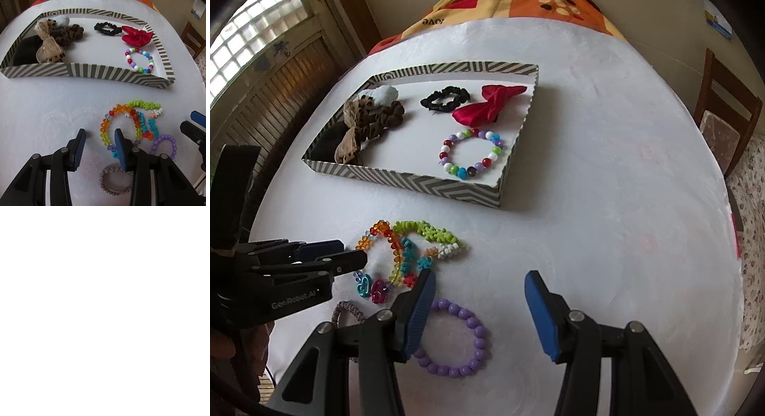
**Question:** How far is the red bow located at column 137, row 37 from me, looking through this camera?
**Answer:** 7.0 inches

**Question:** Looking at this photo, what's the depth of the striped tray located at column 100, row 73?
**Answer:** 5.2 inches

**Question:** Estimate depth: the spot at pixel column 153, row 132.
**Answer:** 5.4 inches

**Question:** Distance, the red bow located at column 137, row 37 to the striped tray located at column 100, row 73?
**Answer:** 5.6 inches

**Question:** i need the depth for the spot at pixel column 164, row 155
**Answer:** 2.5 inches

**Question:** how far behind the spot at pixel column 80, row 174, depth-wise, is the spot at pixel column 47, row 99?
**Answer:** 0.8 inches

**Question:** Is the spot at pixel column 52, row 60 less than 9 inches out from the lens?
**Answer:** yes

